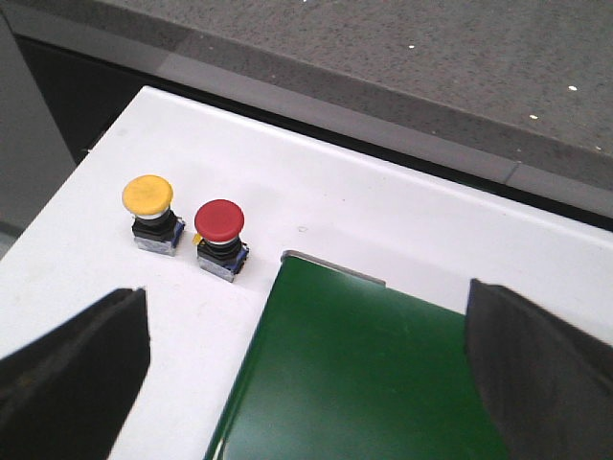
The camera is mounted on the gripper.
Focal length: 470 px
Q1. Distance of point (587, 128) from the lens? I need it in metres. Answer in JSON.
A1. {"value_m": 0.425}

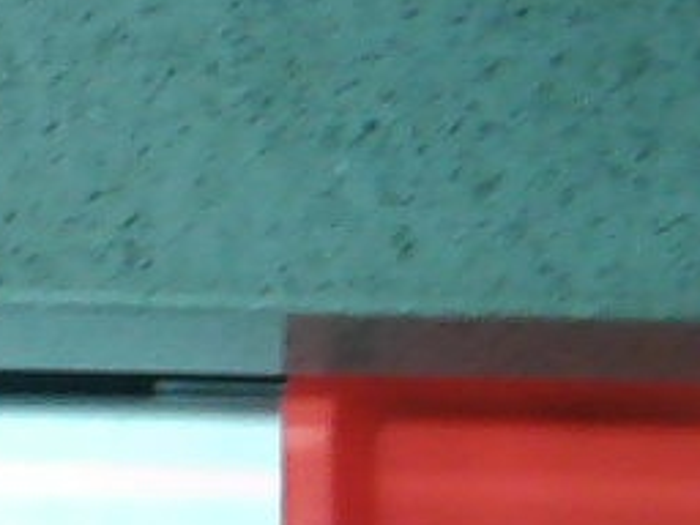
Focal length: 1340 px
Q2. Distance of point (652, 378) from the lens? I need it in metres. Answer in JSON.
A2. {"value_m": 0.313}

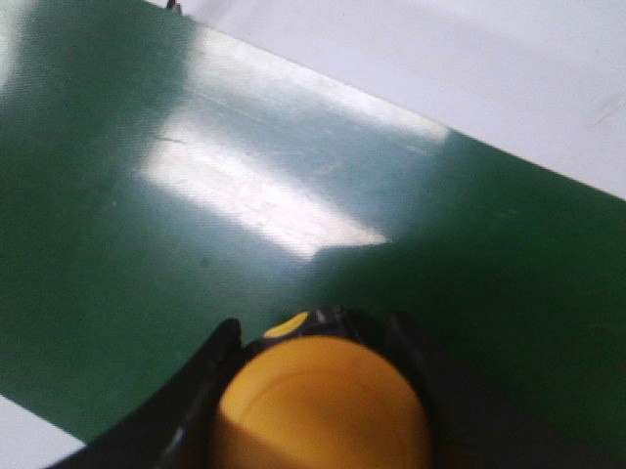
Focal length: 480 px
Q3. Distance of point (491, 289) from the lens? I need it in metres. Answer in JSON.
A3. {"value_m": 0.152}

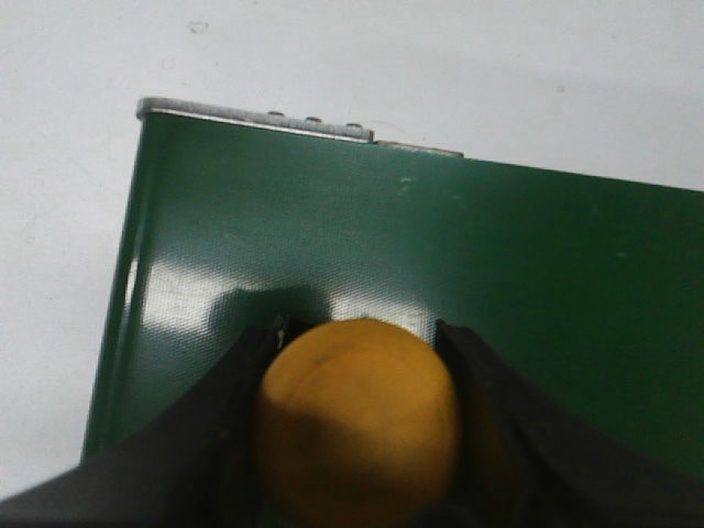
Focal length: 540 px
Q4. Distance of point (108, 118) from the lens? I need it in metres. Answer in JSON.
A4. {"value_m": 0.247}

